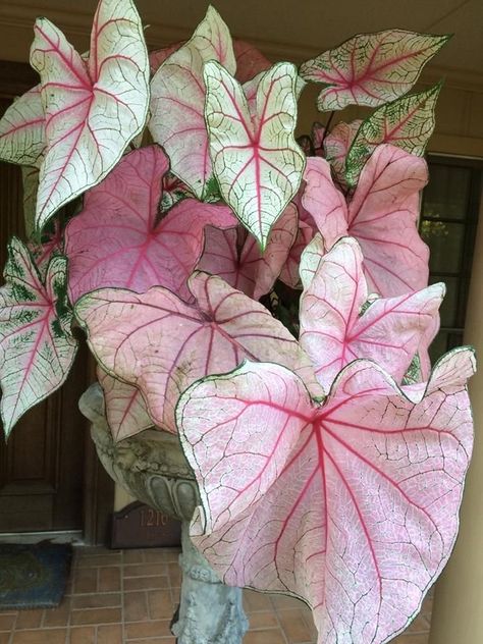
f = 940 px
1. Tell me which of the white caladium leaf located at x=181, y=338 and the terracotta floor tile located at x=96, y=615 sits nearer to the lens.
the white caladium leaf
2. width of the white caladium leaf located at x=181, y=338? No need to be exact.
1 ft
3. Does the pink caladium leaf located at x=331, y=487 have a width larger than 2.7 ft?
no
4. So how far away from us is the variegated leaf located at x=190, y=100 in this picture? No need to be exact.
4 ft
